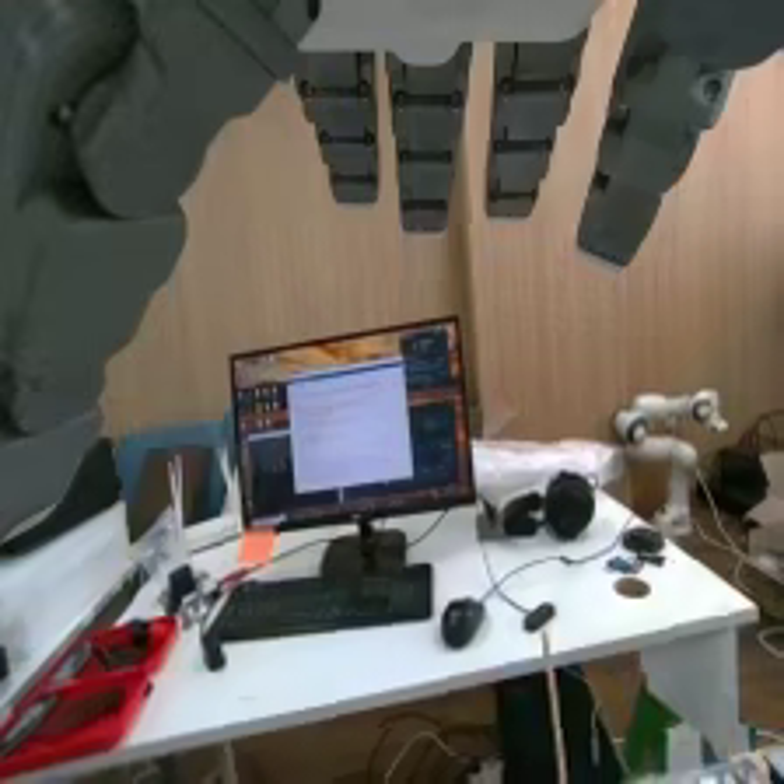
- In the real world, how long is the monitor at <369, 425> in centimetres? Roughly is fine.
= 52
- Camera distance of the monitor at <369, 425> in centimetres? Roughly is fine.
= 107
